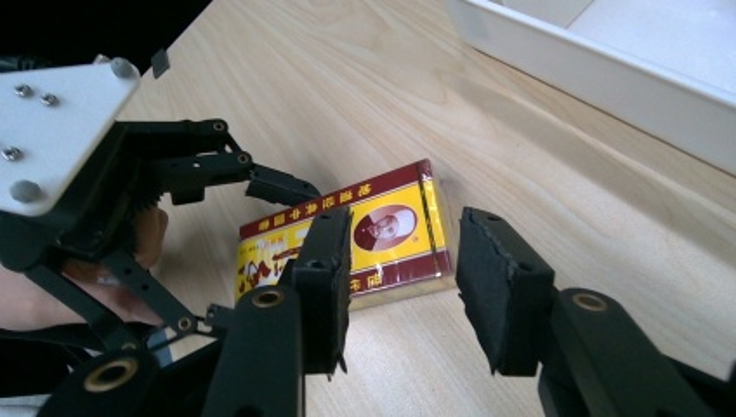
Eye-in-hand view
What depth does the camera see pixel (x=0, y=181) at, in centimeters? Depth: 12.1 cm.
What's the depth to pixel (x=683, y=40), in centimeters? The depth is 17.0 cm.
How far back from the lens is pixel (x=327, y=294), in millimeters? Depth: 71 mm.
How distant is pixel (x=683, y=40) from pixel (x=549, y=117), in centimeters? It comes to 6.3 cm.
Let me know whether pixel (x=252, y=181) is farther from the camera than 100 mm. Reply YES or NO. YES
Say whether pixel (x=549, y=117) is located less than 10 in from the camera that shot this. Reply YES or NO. YES
